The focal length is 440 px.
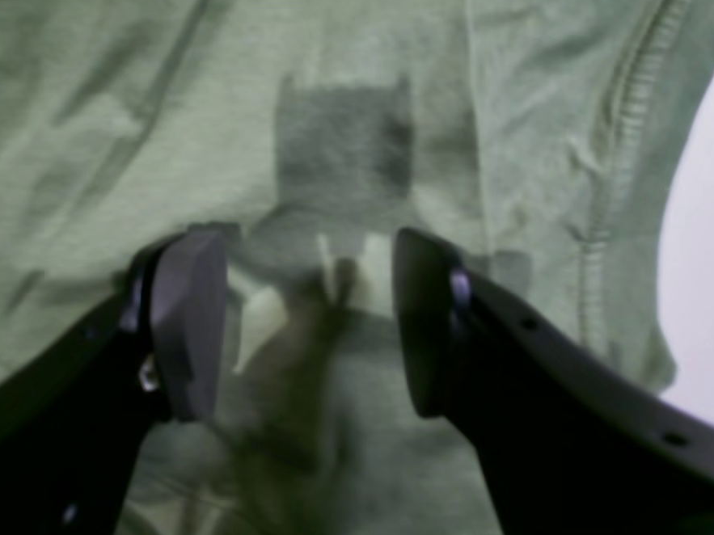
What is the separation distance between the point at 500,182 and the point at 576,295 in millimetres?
54

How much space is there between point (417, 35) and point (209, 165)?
0.252 ft

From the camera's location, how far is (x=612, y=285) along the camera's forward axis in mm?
181

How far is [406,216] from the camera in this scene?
0.502ft

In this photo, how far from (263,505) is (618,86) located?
0.637ft

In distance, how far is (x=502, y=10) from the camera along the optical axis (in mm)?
149

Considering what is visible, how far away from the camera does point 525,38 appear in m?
0.153

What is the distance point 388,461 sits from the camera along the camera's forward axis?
163 millimetres

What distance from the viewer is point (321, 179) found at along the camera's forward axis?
0.468 feet

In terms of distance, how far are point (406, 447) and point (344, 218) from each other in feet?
0.284

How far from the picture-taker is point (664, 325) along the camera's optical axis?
19.8 centimetres

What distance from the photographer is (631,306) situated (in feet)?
0.612

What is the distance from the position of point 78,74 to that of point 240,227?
2.47 inches

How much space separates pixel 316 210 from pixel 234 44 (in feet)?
0.182

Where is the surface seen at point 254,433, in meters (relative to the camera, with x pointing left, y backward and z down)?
(0.037, -0.154, 0.060)

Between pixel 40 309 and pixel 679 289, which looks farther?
pixel 679 289

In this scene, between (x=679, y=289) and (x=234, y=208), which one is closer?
(x=234, y=208)

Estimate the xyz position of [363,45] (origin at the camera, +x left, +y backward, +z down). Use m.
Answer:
(-0.001, -0.139, -0.068)

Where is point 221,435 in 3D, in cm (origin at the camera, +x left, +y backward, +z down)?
(4.8, -15.2, 6.0)

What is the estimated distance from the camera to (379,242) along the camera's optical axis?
15.2 cm

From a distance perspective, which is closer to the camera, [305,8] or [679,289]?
[305,8]
